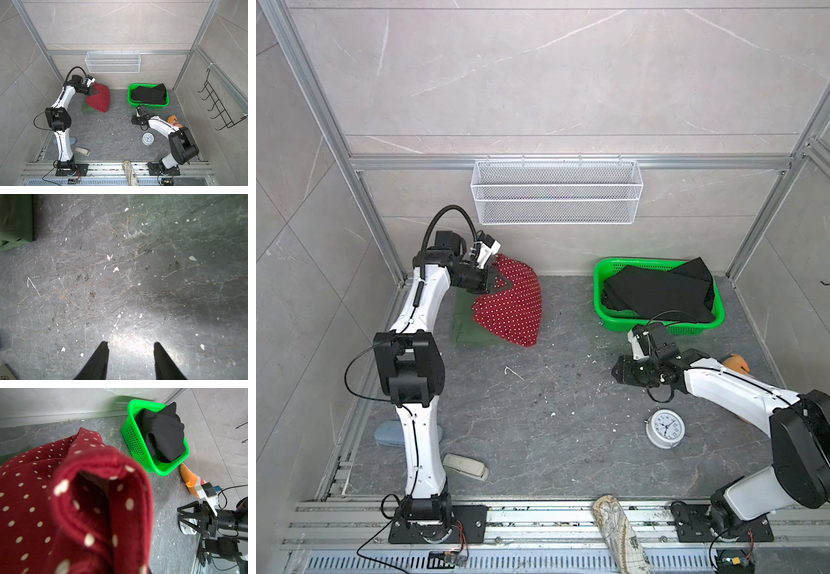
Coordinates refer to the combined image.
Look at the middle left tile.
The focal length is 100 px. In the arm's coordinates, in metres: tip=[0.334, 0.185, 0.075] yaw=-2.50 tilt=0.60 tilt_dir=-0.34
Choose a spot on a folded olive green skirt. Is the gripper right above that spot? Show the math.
Folded olive green skirt: pixel (14, 221)
Where the gripper would land: (147, 324)
Error right in the image ≈ -0.278 m
Error up in the image ≈ 0.184 m
Image right, in the arm's axes = (cos(yaw), sin(yaw)) = (cos(-2.50), sin(-2.50)) = (-0.801, -0.598)
Image up, in the arm's axes = (-sin(yaw), cos(yaw)) = (0.598, -0.801)
Move = error right × image right + error up × image up = -0.278 × (-0.801, -0.598) + 0.184 × (0.598, -0.801) = (0.333, 0.019) m
New position = tip + move = (0.334, 0.185) + (0.333, 0.019) = (0.667, 0.204) m
Distance to move = √(0.333² + 0.019²) = 0.334 m
Lined up (within 0.02 m)? 0.334 ≥ 0.02, so no
